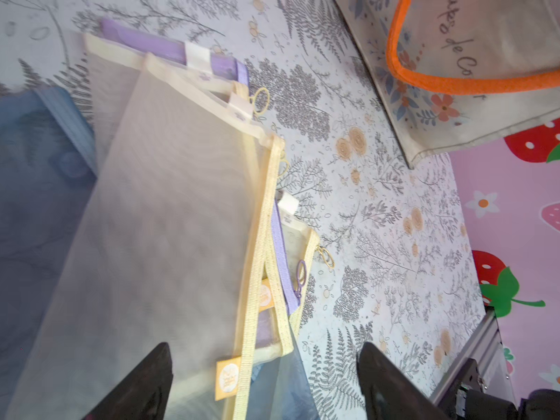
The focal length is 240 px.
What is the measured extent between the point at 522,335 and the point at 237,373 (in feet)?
2.296

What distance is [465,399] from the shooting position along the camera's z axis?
0.371 meters

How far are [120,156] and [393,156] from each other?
0.387m

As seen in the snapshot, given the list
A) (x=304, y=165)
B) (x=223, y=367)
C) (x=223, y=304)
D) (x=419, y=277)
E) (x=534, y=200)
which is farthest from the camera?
(x=534, y=200)

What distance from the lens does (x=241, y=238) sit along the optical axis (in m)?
0.204

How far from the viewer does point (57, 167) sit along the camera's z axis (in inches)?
5.37

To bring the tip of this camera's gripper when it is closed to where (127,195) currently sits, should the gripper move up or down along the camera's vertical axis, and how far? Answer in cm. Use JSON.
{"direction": "up", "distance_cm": 6.2}

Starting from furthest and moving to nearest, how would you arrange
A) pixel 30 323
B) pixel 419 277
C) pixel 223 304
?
pixel 419 277, pixel 223 304, pixel 30 323

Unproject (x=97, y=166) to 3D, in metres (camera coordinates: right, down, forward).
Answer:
(-0.120, -0.027, 0.149)

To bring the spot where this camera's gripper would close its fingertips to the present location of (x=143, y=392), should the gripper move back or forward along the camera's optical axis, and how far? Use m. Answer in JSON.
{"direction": "back", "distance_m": 0.026}

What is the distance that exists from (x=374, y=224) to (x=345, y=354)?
0.162 metres

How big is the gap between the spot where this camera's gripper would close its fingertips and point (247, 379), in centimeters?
9.6

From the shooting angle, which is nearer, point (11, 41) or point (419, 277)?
point (11, 41)

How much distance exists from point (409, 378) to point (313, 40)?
0.445 meters

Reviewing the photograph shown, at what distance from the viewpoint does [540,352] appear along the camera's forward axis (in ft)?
1.718

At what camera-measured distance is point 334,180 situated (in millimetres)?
298

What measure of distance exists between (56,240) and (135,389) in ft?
0.373

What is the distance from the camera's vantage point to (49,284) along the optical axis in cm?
12.5

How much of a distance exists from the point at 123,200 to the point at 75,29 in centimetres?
11.3

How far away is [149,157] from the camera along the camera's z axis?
0.554ft

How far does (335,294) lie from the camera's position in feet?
0.864

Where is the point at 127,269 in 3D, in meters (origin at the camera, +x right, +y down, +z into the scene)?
(-0.100, 0.036, 0.148)

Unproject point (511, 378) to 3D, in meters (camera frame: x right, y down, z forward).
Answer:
(0.538, 0.365, 0.559)

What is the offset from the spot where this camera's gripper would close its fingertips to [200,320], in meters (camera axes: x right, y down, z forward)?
(-0.055, 0.024, 0.077)

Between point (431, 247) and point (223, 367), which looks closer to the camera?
point (223, 367)

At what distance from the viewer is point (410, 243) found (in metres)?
0.386

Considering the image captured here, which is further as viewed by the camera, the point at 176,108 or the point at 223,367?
the point at 176,108
